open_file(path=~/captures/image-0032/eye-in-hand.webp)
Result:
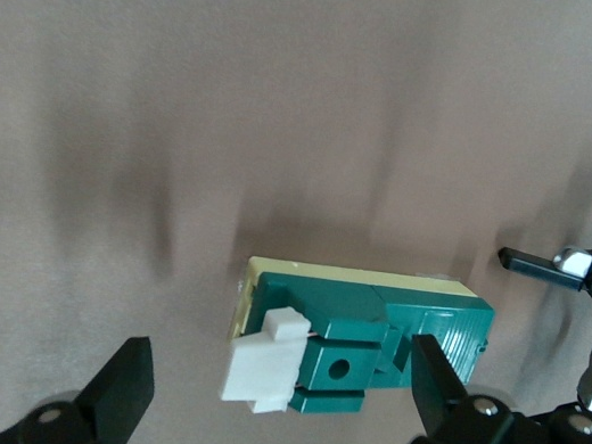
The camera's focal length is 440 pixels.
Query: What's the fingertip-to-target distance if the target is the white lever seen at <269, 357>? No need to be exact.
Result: 10 mm
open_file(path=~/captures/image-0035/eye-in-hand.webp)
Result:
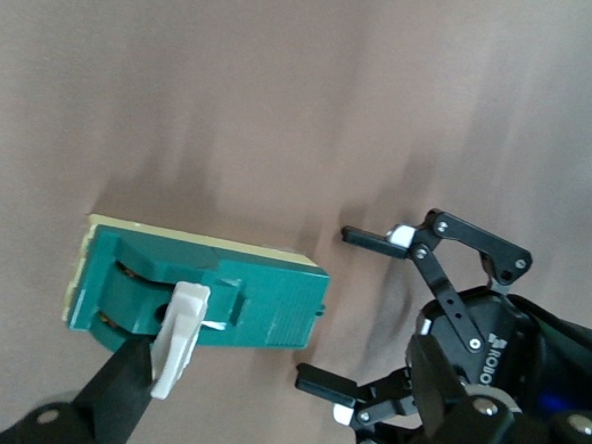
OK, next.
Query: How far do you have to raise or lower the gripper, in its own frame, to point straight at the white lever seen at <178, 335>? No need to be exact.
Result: 10 mm up
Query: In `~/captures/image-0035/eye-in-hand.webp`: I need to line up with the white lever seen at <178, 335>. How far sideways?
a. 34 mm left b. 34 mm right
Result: a
